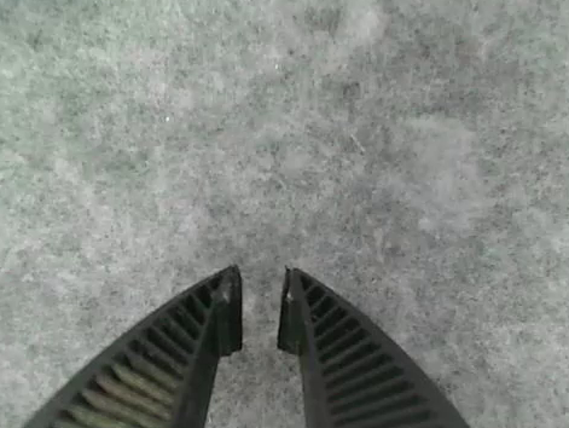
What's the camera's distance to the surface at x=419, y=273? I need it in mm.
I'd say 140 millimeters.

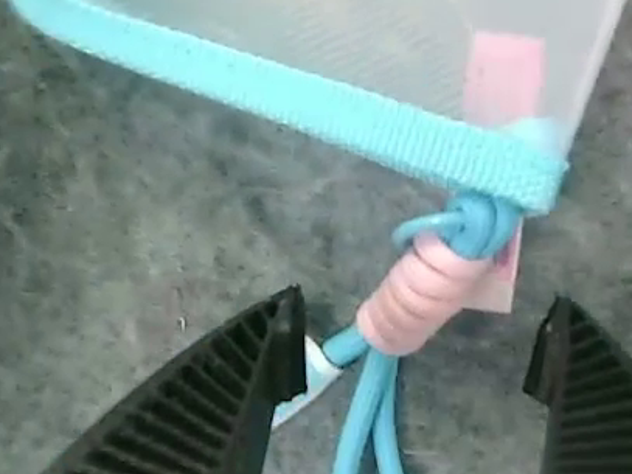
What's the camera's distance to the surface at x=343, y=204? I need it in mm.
I'd say 165 millimeters.

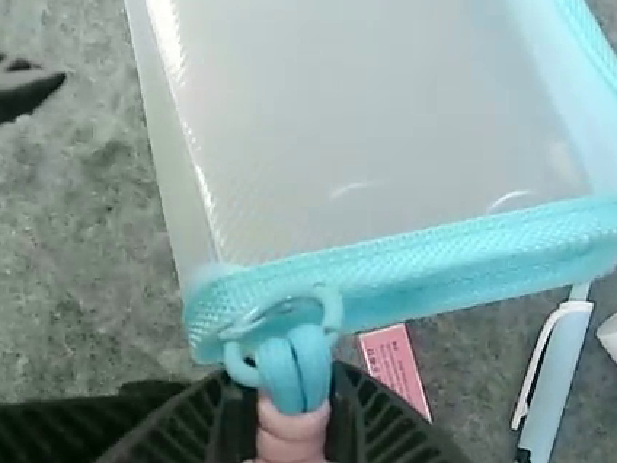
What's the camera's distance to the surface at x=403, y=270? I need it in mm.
I'd say 134 millimeters.

